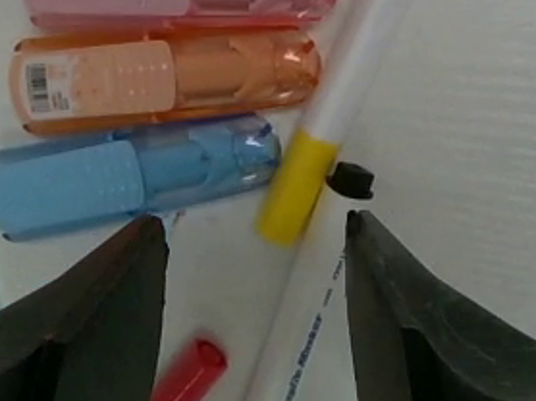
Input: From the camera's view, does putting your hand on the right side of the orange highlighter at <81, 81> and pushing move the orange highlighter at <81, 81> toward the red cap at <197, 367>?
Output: No.
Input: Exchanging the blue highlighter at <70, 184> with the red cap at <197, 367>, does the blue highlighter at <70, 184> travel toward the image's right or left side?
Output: Right.
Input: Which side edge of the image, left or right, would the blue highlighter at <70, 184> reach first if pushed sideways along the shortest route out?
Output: Left.
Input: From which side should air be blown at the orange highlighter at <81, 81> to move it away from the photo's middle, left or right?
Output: Right.
